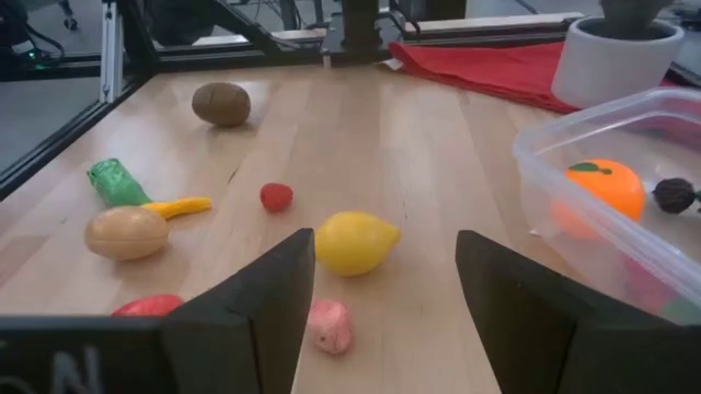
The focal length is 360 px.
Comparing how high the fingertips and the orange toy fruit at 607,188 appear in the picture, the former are lower.
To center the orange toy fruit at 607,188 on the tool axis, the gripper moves 15 centimetres to the right and 2 centimetres down.
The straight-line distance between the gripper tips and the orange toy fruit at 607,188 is 19 centimetres.
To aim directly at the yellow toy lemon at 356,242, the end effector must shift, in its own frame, down.
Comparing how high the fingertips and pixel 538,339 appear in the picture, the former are higher.
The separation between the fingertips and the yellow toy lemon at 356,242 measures 12 centimetres.
